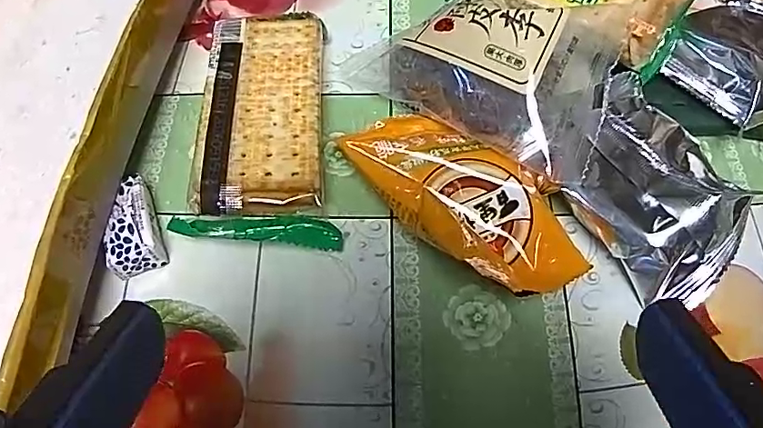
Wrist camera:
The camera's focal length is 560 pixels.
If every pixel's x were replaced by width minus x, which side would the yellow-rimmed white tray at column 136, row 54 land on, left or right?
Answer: Right
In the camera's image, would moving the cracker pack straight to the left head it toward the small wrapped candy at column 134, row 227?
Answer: Yes
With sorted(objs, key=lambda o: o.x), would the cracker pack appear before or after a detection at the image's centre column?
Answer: Before
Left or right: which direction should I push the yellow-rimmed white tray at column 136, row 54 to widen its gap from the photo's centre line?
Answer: Left
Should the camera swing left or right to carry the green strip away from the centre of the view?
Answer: Right
